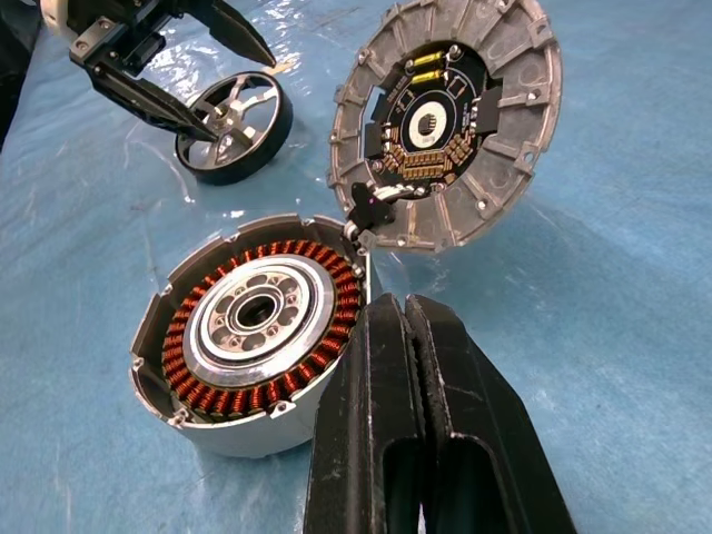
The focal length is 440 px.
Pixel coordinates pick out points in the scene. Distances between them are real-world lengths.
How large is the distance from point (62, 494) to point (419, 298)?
6.61 inches

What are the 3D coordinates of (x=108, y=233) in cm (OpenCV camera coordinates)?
(-15.9, -2.3, 28.8)

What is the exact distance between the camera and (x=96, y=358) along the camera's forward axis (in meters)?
0.21

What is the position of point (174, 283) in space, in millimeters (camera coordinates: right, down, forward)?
(-73, 6, 182)

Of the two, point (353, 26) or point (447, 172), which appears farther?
point (353, 26)

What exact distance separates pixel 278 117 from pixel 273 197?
0.06 meters

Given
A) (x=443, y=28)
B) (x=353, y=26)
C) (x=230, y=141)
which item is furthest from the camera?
(x=353, y=26)

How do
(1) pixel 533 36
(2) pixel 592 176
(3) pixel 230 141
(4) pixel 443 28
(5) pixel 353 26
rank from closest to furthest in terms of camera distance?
(1) pixel 533 36, (4) pixel 443 28, (2) pixel 592 176, (3) pixel 230 141, (5) pixel 353 26

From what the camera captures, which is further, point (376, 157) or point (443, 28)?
point (376, 157)

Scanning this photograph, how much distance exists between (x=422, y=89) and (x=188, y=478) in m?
0.16

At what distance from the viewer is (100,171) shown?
13.99 inches

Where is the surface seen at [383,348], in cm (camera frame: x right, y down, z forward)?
(0.5, 1.3, 7.2)

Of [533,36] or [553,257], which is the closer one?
[533,36]

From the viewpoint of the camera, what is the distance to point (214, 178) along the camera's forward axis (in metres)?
0.28

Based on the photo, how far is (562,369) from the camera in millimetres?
147

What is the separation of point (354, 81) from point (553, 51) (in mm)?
79

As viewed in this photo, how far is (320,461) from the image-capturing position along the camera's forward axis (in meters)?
0.06

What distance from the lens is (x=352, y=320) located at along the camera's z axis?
0.15 meters

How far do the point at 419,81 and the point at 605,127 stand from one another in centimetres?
12.2

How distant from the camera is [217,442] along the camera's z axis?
0.449ft

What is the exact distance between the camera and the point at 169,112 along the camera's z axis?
0.862 feet

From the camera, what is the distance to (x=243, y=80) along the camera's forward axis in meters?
0.30

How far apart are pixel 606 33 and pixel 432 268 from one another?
0.705 feet
